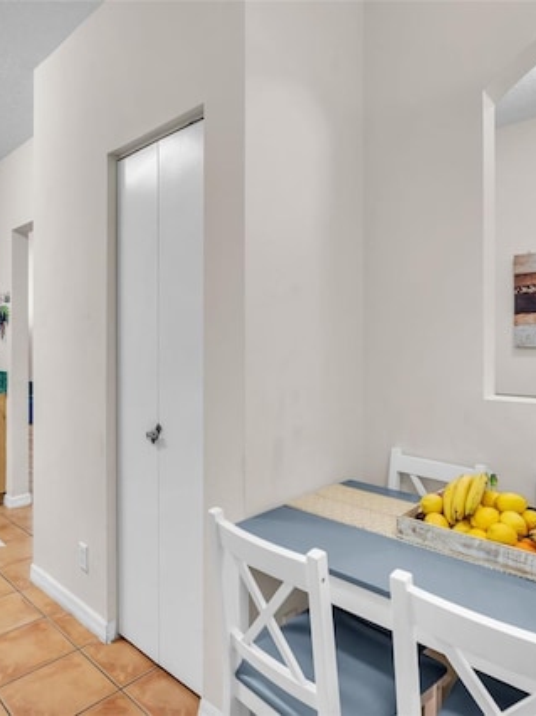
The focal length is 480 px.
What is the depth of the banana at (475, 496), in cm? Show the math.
Edges: (483, 472), (469, 516)
True size ≈ 12.9 cm
Apparent size = √((483 − 469)² + (516 − 472)²) = 46 px
Depth = focal length × true size / apparent size = 480 × 12.9 / 46 = 134.6 cm
